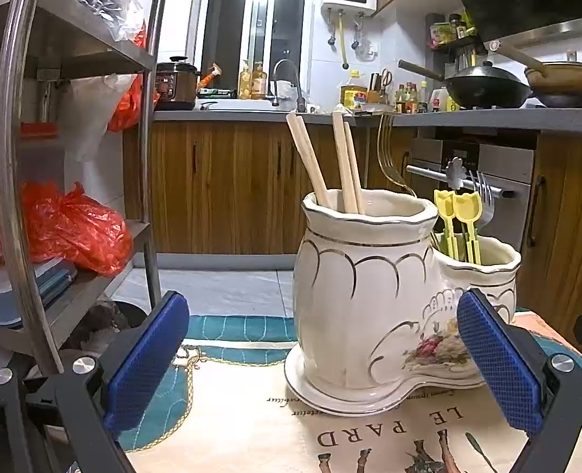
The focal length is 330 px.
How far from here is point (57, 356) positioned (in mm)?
346

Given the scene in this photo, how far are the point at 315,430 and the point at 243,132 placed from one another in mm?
1440

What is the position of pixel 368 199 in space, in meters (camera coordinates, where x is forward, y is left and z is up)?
(0.236, -0.056, 0.027)

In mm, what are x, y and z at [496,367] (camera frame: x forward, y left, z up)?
(79, -59, -40)

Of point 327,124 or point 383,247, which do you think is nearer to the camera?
point 383,247

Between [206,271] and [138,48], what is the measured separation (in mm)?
1213

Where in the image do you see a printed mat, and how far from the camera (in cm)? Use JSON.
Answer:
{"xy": [270, 454], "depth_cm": 18.3}

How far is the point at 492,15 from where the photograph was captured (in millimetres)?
1025

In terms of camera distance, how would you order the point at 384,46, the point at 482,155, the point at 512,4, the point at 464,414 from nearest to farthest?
the point at 464,414, the point at 482,155, the point at 512,4, the point at 384,46

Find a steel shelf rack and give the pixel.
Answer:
(8, 118)

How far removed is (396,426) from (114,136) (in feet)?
5.07

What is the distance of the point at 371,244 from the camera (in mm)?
173

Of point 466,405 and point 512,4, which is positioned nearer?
point 466,405

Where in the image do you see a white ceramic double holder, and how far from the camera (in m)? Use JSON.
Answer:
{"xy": [378, 308], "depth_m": 0.176}

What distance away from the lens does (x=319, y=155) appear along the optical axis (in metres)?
1.57

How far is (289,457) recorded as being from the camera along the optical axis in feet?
0.60

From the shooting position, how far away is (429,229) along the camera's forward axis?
182 mm

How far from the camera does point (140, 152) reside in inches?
30.87

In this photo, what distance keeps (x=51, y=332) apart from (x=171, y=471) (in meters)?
0.31

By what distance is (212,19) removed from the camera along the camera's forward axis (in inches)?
73.96
